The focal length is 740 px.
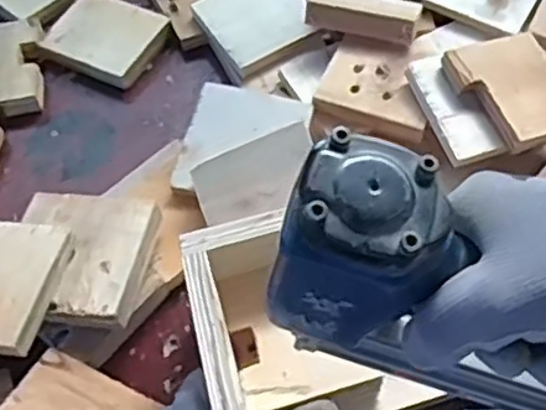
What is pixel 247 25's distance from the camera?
63.3 cm

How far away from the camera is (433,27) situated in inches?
25.23

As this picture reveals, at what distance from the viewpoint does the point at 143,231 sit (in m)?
0.511

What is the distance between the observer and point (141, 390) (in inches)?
19.51

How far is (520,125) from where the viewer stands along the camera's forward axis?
0.517m

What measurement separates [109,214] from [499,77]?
0.968ft

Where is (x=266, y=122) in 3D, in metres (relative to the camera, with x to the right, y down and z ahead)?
(-0.004, -0.063, 0.567)

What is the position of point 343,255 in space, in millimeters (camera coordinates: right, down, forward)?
(27, 19, 279)

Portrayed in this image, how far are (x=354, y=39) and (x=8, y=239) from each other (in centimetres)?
29.6

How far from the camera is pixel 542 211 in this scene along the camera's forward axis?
0.285m

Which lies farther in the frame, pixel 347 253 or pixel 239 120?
pixel 239 120

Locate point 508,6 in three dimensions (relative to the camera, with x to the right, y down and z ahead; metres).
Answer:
(0.205, -0.173, 0.625)

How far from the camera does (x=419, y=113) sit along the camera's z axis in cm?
55.0

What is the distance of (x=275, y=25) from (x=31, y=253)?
0.274m

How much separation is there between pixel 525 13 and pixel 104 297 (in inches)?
16.32

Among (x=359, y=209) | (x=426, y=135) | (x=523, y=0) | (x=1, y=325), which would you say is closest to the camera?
(x=359, y=209)

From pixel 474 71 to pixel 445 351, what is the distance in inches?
11.51

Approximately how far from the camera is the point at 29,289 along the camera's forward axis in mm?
485

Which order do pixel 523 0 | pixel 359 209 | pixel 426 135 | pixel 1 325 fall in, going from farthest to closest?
pixel 523 0 → pixel 426 135 → pixel 1 325 → pixel 359 209

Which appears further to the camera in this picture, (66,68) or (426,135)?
(66,68)

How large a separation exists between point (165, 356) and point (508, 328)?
29.2cm

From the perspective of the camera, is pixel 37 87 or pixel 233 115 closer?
pixel 233 115

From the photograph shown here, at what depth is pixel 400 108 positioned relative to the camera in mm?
555
